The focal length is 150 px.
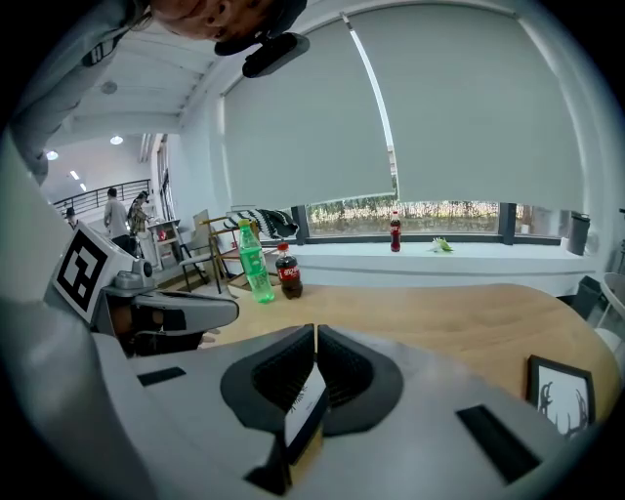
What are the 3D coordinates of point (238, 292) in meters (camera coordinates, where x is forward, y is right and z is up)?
(1.341, -0.758, -0.402)

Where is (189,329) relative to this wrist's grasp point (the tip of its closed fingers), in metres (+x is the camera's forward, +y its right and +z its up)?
(0.002, -0.116, -0.023)

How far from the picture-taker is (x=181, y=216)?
2.46 metres

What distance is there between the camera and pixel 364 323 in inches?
11.04

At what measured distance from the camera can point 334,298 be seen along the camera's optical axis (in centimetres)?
38.9

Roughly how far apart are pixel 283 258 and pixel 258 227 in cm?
66.1

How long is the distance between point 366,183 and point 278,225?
2.293 ft

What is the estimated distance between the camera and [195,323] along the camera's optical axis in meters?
0.11

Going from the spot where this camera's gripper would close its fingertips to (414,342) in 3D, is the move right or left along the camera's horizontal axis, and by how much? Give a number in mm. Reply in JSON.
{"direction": "right", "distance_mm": 183}

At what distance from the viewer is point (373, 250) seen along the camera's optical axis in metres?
0.95

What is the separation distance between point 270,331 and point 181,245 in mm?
2085

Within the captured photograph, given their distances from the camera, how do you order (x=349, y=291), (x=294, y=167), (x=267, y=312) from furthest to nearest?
(x=294, y=167)
(x=349, y=291)
(x=267, y=312)

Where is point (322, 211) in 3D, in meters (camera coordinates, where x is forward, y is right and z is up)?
(1.339, 0.072, 0.379)

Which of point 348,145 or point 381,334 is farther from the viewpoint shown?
point 348,145

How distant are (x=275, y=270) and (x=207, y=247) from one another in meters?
1.31

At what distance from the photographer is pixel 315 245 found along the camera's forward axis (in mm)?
1341

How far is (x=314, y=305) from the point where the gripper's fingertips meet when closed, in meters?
0.28

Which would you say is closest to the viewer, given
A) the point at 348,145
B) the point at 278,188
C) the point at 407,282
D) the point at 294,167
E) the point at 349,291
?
the point at 349,291

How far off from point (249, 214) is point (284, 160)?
0.66 m

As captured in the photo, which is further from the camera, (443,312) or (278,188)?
(278,188)

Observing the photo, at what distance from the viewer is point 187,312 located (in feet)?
0.36

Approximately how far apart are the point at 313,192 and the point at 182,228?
3.27 m

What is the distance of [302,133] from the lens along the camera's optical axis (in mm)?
1038

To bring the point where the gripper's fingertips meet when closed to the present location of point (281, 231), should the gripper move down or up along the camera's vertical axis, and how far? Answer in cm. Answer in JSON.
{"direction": "up", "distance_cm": 19.8}

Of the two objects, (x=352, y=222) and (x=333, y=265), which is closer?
(x=333, y=265)

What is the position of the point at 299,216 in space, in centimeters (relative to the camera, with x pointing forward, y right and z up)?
(137.4, -15.0, 34.2)

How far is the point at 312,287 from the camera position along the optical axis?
1.530 feet
